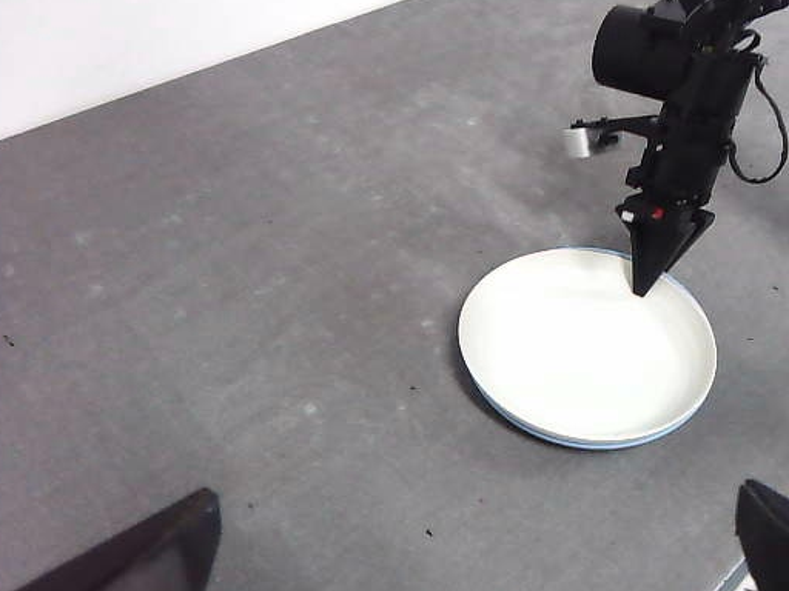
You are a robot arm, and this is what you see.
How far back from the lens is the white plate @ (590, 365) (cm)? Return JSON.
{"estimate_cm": 56.1}
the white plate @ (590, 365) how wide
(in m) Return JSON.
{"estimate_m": 0.204}
